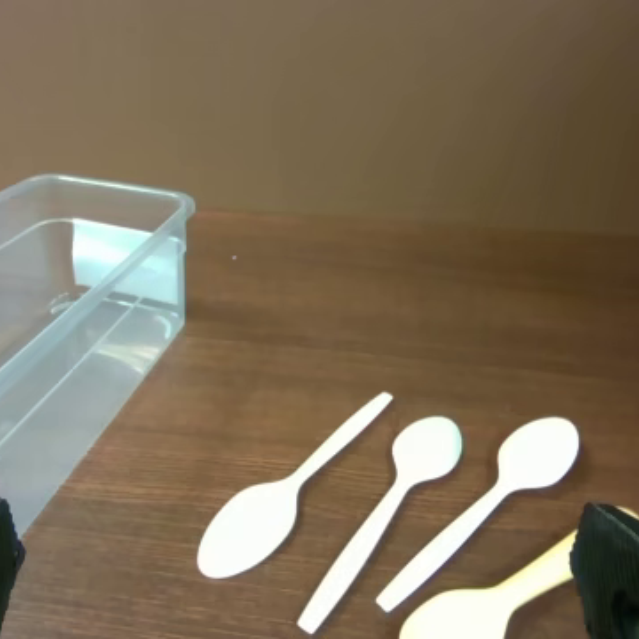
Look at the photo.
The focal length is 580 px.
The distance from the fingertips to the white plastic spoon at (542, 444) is 0.290 meters.
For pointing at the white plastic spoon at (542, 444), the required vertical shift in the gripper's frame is down.
